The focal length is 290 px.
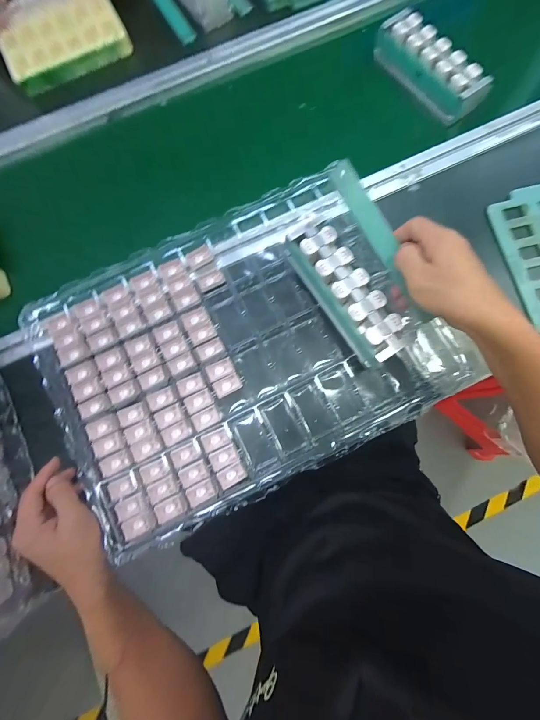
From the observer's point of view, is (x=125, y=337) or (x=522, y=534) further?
(x=522, y=534)

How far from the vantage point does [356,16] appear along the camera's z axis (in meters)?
0.536

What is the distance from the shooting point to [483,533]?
3.244 ft

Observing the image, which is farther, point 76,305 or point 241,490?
point 76,305

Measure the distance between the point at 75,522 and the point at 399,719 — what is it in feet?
1.086

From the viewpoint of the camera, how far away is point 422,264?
27.7 cm

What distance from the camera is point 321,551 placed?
342 mm

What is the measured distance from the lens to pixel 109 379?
0.384m

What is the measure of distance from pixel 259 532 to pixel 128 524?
192 mm

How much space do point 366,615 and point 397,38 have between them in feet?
2.532

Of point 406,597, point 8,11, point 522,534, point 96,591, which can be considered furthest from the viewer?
point 522,534

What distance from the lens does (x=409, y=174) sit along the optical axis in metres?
0.438

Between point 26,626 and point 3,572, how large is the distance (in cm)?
103.7

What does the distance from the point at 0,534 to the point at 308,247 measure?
0.482 meters

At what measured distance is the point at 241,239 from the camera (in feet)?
1.393

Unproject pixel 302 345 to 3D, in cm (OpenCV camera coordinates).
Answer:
(4.5, -1.9, 39.4)

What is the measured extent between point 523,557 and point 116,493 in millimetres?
1217

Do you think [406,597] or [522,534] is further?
[522,534]

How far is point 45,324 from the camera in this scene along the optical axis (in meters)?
0.390

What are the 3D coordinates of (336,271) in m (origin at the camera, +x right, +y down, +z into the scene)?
(0.079, -0.105, 0.342)

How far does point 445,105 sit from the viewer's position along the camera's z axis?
1.483 feet

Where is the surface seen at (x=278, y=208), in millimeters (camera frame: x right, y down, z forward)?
(13, -216, 410)

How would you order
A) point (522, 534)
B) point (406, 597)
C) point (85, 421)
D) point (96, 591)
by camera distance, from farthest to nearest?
point (522, 534)
point (85, 421)
point (96, 591)
point (406, 597)
